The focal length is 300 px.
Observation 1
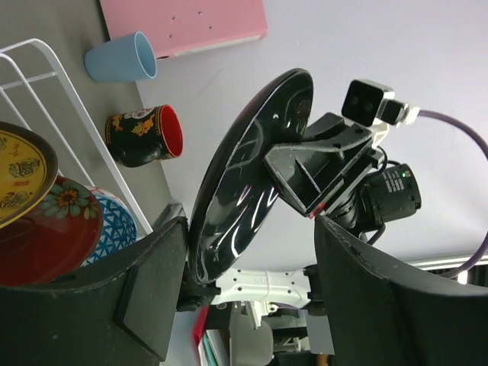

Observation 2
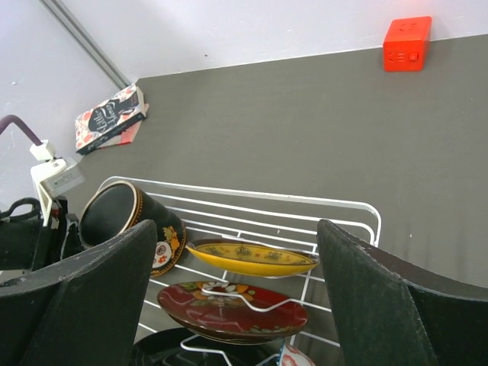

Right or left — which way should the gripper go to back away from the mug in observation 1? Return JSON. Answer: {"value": "right"}
